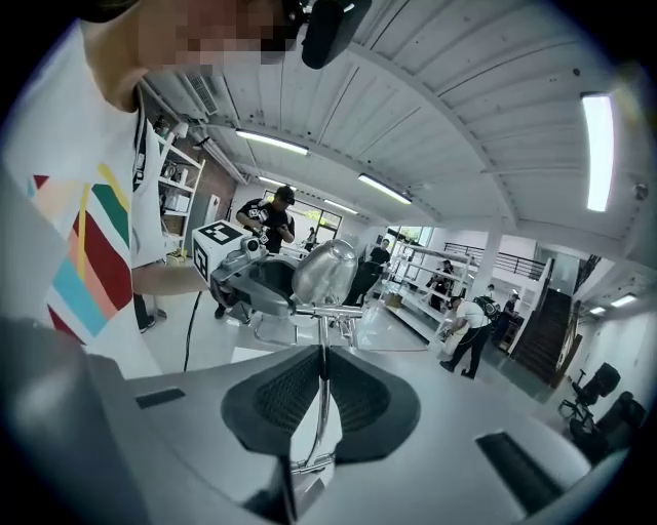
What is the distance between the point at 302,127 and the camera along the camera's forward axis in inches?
79.49

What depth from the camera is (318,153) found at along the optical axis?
2452 mm

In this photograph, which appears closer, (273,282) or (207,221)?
(273,282)

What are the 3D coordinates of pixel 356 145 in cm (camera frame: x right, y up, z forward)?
(52.9, 201.5, 211.2)

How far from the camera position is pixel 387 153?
2040mm

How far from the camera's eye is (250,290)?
19.3cm

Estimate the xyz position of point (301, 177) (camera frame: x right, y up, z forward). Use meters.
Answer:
(-0.669, 2.654, 4.134)

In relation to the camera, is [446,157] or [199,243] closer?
[199,243]

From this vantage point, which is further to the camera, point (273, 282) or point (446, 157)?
point (446, 157)

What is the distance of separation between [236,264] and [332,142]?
2.964 m

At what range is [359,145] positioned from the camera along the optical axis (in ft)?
6.858

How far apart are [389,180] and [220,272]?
3.527 metres

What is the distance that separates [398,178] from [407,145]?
1.012m

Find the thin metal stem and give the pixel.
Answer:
(322, 331)

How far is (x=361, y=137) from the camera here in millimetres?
1898

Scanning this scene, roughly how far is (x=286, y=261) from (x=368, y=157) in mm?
2995

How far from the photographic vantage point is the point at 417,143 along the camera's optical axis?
61.00 inches

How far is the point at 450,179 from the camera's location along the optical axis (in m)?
1.906
